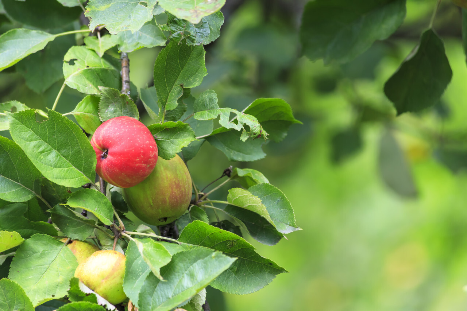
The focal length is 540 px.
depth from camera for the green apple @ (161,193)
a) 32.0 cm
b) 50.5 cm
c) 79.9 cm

b

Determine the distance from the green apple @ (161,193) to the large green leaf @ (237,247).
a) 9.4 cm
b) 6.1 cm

a

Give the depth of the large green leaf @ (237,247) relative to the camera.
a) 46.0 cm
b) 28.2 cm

a

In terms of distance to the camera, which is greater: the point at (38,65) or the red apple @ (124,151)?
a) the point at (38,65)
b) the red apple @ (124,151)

a

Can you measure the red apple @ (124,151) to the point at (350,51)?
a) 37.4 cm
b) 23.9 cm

a

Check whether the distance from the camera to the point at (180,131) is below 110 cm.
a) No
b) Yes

b

